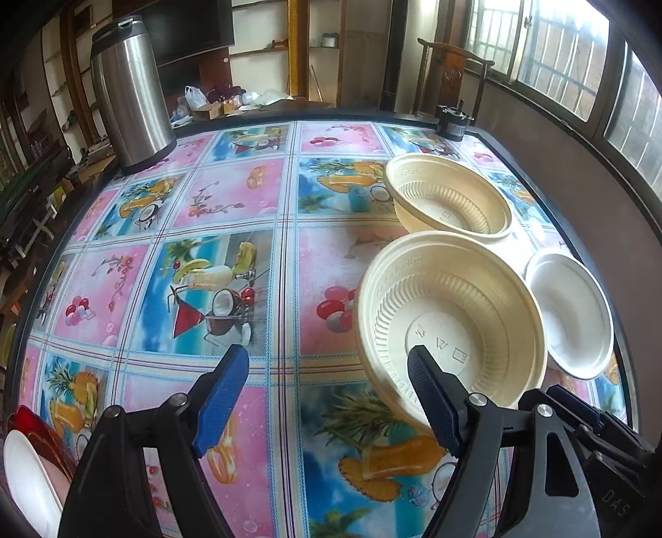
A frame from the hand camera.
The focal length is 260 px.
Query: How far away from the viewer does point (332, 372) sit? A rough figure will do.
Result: Approximately 6 in
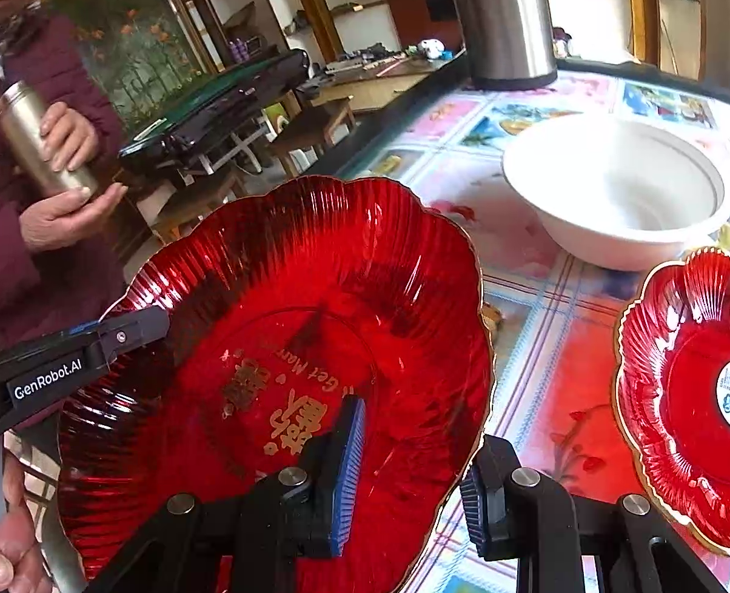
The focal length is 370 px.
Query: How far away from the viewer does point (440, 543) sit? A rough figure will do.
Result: Approximately 5 in
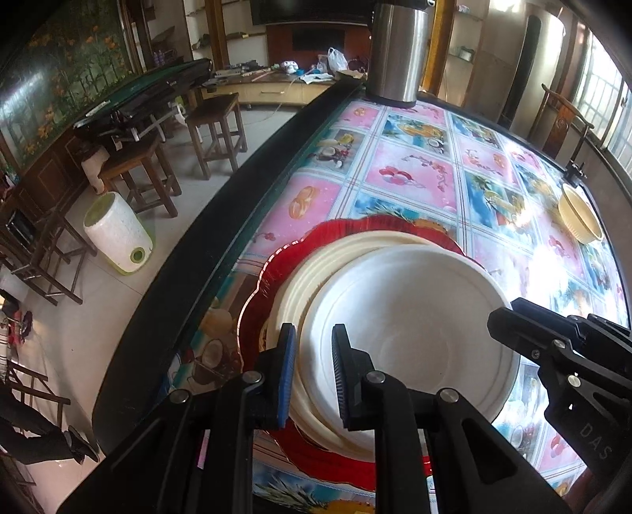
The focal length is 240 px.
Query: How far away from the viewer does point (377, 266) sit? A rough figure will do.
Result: Approximately 6 in
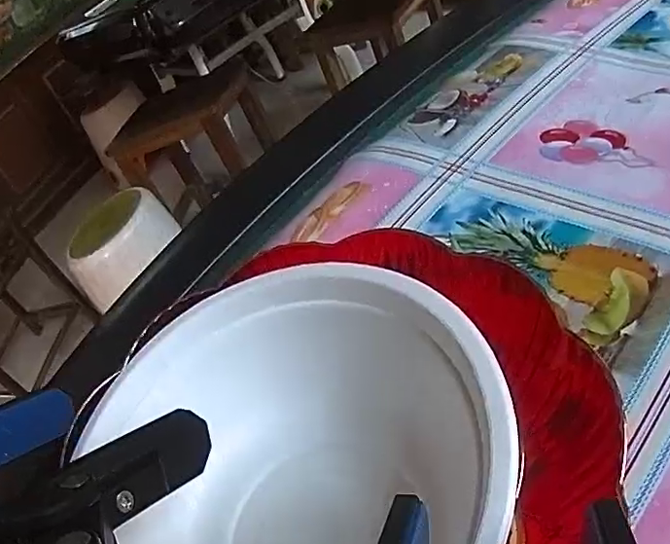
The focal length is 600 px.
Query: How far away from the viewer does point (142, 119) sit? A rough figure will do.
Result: Approximately 61 in
